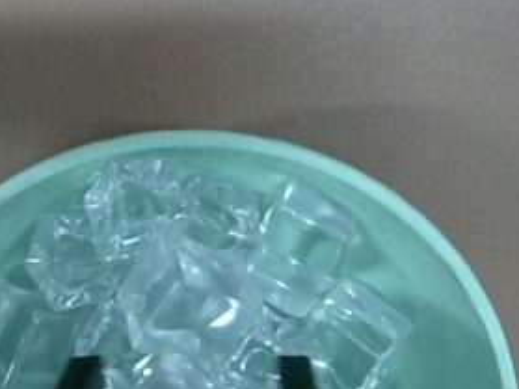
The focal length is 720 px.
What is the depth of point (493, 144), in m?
0.192
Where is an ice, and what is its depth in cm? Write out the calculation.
Pixel: (66, 265)
Edge pixels: (34, 280), (94, 247)
Size in the image = √((94 − 34)² + (280 − 247)²) = 68 px
True size ≈ 1.7 cm
Distance = focal length × true size / size in the image = 720 × 1.7 / 68 = 18.0 cm
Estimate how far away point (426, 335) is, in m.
0.168
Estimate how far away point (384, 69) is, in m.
0.188
